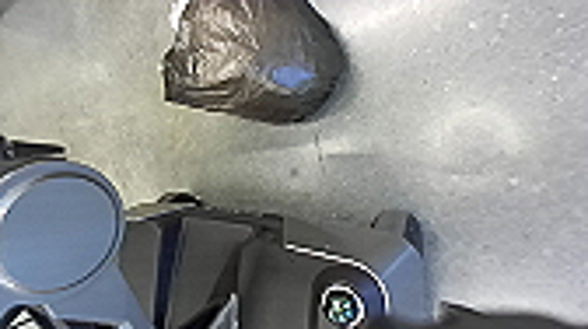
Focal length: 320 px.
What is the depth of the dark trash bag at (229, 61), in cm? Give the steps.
True size ≈ 33.8 cm
Edge pixels: (166, 61), (344, 61)
Size in the image = 344 − 166 = 178 px
Depth = focal length × true size / size in the image = 320 × 33.8 / 178 = 60.8 cm
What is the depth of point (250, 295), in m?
0.474
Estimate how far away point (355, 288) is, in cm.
38.5
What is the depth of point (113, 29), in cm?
109.1
